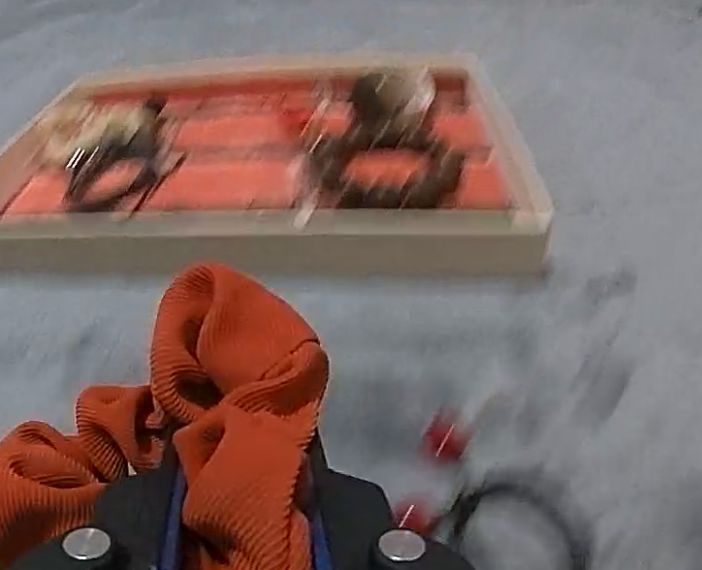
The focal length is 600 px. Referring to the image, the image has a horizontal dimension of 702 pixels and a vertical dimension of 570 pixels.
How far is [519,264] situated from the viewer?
278mm

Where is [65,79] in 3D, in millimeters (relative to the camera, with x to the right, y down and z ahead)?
(-298, -224, 565)

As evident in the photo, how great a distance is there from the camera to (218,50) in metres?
0.588

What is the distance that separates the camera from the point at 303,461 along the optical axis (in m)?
0.093

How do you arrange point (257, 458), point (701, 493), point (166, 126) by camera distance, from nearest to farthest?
point (257, 458), point (701, 493), point (166, 126)

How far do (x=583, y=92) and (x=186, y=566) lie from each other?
505mm

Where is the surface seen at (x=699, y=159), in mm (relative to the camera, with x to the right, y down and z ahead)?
(260, -89, 380)

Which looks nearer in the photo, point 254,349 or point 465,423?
point 254,349

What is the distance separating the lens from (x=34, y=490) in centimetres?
8.3

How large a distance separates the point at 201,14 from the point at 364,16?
23.1 centimetres

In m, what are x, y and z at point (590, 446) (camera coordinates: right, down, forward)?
(0.094, 0.060, 0.213)

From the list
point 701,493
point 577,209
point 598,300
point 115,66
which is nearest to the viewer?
point 701,493

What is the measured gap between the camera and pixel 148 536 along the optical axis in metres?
0.074

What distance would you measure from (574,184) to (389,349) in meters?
0.188

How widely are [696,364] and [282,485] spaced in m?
0.226

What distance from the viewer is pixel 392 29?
2.021 ft

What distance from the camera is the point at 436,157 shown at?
0.372 meters

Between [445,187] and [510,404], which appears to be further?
[445,187]

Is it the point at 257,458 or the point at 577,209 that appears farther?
the point at 577,209

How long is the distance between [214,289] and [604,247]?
0.254m

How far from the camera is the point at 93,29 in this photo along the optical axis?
2.362 ft

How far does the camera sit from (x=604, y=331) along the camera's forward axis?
0.260m

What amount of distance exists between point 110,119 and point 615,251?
342mm
